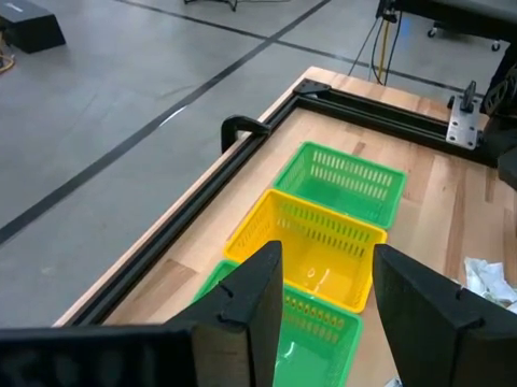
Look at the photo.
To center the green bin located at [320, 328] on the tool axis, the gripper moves 9 mm right and 189 mm down.
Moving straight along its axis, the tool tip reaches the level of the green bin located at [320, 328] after 187 mm.
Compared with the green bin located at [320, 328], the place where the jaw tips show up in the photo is higher.
